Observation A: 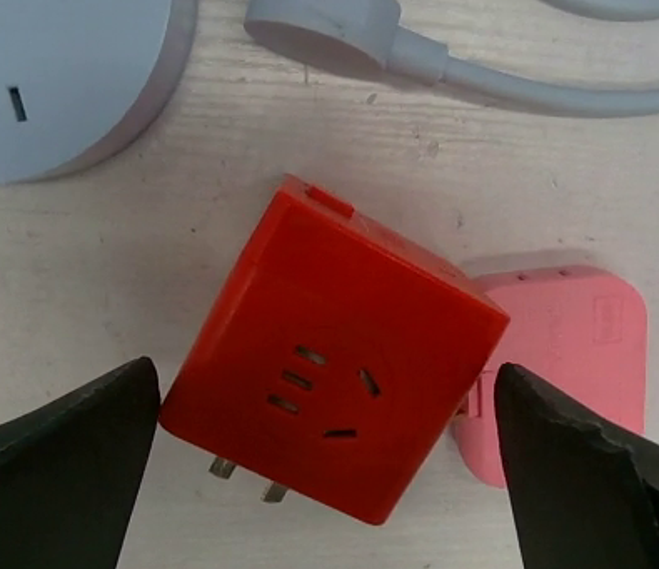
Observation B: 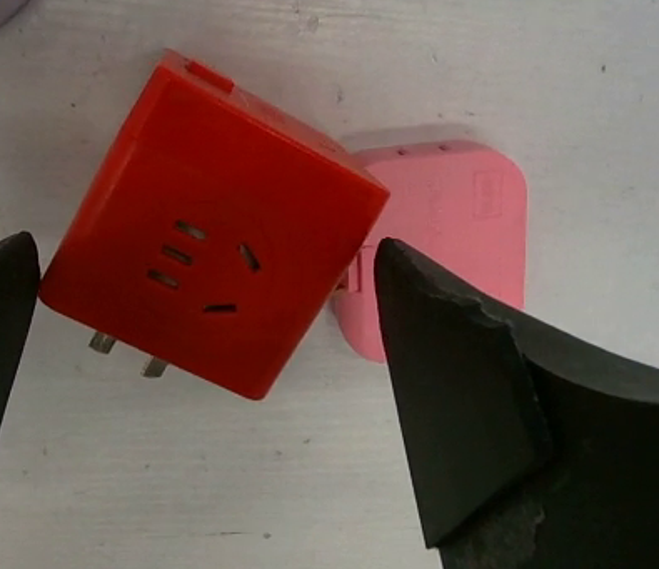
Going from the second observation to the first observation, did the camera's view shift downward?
no

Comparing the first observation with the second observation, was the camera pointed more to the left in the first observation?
yes

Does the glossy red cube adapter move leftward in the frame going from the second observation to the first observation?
no

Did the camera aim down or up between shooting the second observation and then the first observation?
up

